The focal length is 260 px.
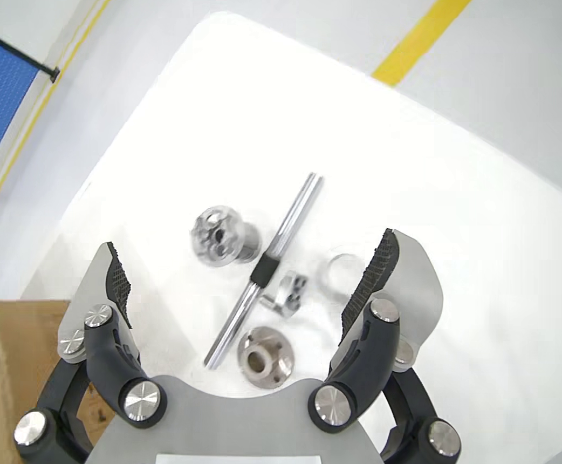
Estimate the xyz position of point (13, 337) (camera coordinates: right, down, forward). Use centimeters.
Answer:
(-33.0, 13.2, 26.7)

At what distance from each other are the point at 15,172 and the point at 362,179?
2.973 m

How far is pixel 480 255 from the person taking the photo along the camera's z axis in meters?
0.203

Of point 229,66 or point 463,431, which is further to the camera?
point 229,66

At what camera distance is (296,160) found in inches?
10.69

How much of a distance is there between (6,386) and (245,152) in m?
0.303

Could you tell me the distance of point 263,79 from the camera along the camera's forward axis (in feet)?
0.997

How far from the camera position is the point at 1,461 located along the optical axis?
0.141 meters

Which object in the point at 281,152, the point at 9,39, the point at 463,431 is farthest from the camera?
the point at 9,39

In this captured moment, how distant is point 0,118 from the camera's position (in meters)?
1.831

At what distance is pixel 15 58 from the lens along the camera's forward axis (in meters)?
1.657

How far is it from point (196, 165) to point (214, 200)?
0.061 meters

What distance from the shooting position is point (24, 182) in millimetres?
1794

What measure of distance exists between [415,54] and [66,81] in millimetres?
2495

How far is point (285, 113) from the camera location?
0.935 feet

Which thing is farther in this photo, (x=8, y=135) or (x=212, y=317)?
(x=8, y=135)

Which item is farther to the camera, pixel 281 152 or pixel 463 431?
pixel 281 152

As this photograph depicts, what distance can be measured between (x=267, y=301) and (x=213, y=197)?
14.0cm

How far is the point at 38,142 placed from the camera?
180.7 centimetres

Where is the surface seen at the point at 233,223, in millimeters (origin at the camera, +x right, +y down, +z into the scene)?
(-45, -7, 223)

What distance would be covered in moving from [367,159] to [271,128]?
0.374 feet

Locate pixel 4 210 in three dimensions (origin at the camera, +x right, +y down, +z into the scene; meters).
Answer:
(-2.426, -0.181, 1.871)

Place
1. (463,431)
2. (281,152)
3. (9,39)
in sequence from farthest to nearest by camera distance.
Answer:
1. (9,39)
2. (281,152)
3. (463,431)
